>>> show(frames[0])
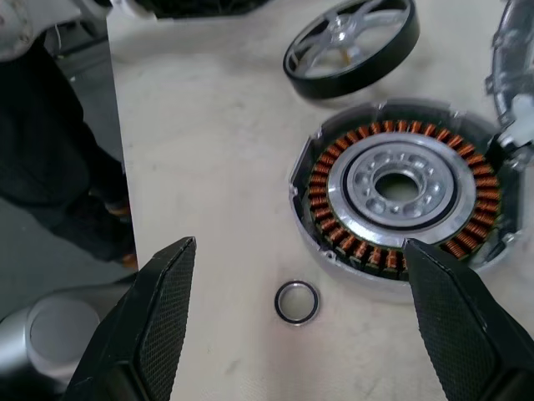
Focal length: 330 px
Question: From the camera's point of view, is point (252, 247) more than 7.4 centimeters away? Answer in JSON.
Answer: {"result": true}

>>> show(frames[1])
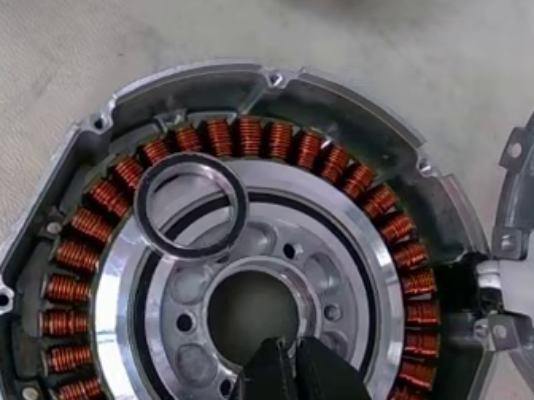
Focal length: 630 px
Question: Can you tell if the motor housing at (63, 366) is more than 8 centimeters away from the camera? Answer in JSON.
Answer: {"result": true}

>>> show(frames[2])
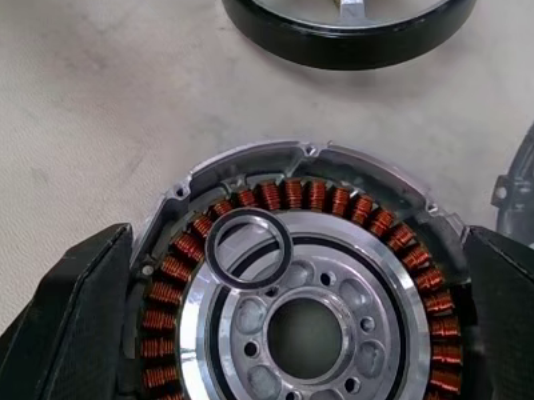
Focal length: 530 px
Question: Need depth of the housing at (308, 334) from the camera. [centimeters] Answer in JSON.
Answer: {"result_cm": 12.4}

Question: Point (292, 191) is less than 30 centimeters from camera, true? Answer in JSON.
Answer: {"result": true}

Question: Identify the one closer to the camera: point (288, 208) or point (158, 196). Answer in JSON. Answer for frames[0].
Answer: {"result": "point (288, 208)"}

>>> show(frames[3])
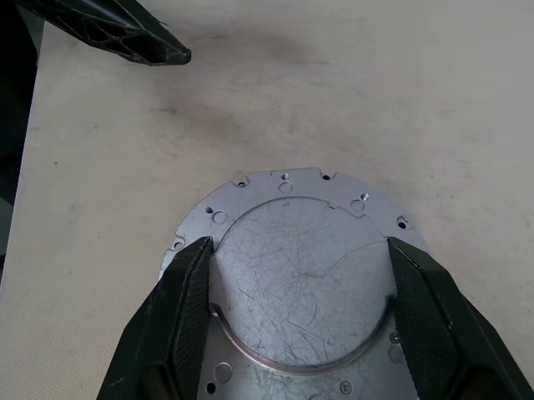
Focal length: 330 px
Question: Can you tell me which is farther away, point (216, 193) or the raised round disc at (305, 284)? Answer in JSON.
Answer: {"result": "point (216, 193)"}

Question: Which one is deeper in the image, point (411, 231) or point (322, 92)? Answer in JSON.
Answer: {"result": "point (322, 92)"}

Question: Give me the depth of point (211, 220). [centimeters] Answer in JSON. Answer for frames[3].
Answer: {"result_cm": 11.1}

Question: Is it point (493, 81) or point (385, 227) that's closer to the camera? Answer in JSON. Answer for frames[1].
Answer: {"result": "point (385, 227)"}

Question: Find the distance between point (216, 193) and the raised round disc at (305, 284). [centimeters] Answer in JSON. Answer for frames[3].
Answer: {"result_cm": 4.5}

